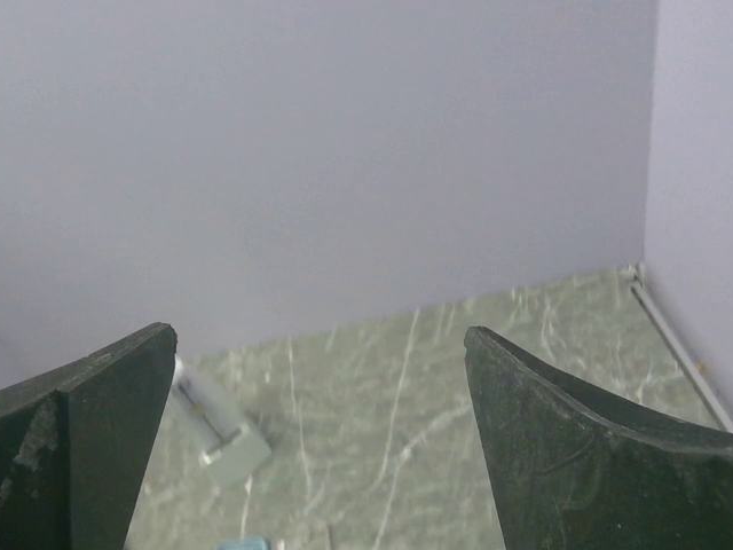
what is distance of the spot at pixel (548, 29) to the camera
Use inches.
About 23.7in.
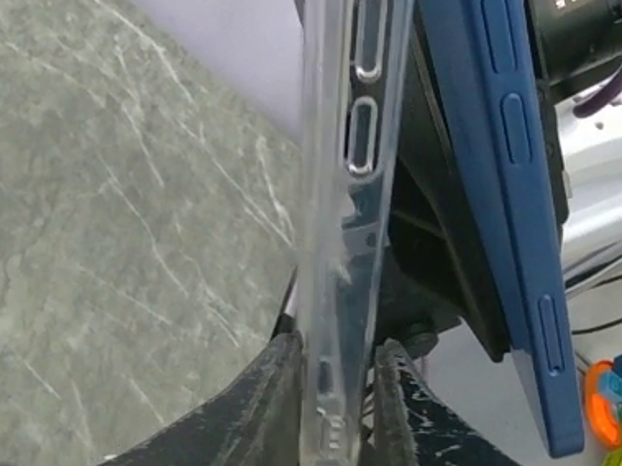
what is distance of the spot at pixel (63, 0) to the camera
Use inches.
About 25.7in.
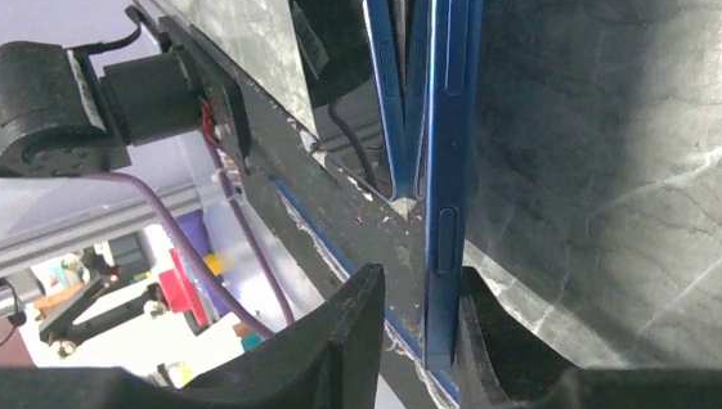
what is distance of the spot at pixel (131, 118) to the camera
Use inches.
About 16.8in.
